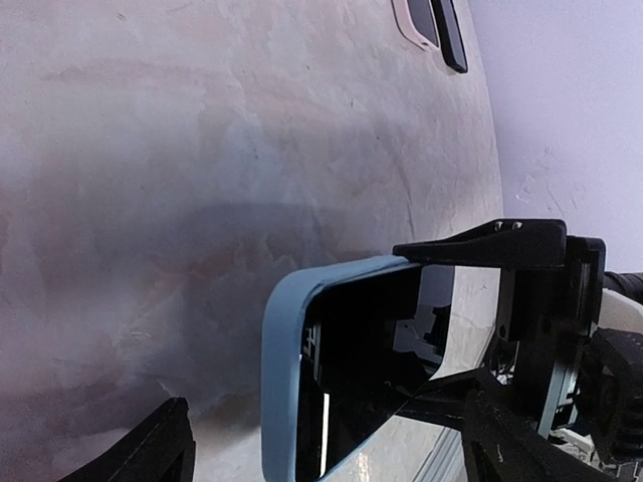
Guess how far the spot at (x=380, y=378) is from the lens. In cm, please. 13.4
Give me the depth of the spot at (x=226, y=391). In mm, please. 111
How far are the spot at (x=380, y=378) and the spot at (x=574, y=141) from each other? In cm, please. 70.6
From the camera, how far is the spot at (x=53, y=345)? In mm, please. 67
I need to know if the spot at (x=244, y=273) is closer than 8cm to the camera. No
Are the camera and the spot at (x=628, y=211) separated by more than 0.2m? Yes
